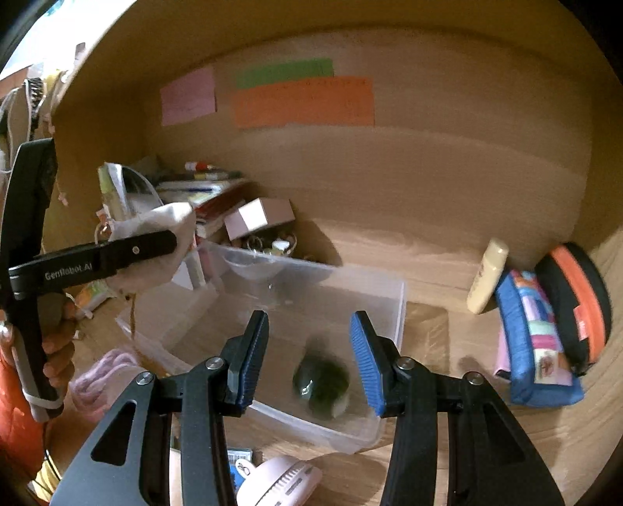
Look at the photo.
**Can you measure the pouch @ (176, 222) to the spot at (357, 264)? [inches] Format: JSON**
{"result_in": 10}

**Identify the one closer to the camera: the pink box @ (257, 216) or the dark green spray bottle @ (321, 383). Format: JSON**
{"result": "dark green spray bottle"}

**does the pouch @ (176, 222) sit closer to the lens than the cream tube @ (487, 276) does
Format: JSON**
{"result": true}

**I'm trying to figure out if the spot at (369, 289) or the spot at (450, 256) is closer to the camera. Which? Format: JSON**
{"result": "spot at (369, 289)"}

